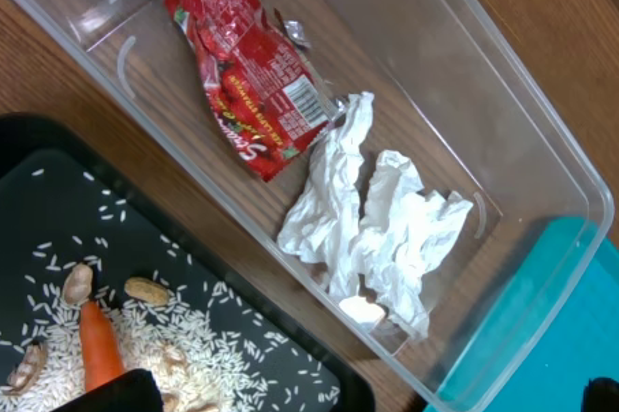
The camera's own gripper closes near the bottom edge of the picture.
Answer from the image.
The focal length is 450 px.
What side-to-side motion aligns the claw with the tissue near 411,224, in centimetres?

right 2.9 centimetres

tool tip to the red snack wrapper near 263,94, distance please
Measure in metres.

~0.234 metres

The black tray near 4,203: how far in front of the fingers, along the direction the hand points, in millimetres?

~158 millimetres

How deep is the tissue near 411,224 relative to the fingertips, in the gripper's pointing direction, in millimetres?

~223 millimetres

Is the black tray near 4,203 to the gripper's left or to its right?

left

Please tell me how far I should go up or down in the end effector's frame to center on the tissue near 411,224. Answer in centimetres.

down 6.1 centimetres

